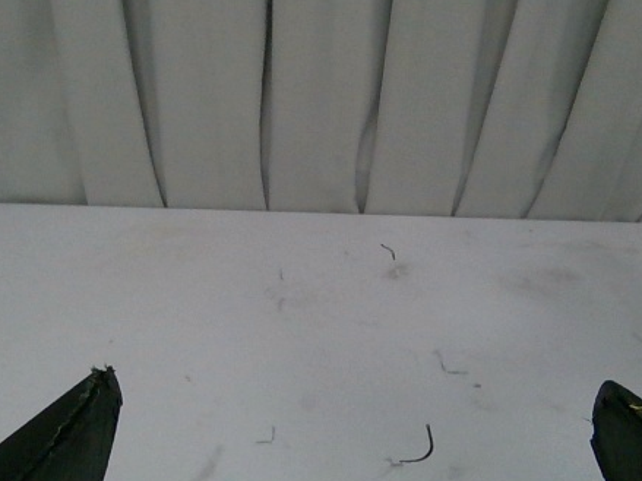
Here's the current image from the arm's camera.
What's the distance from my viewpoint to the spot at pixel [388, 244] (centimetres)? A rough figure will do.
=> About 66 centimetres
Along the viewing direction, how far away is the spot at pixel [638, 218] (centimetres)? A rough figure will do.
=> About 73 centimetres
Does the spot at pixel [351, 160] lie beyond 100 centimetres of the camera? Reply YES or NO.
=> NO
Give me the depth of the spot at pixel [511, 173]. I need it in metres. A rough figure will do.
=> About 0.68 metres
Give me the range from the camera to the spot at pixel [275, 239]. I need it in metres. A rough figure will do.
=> About 0.66 metres
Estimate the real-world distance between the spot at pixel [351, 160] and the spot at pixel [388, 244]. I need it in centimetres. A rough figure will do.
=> About 10 centimetres
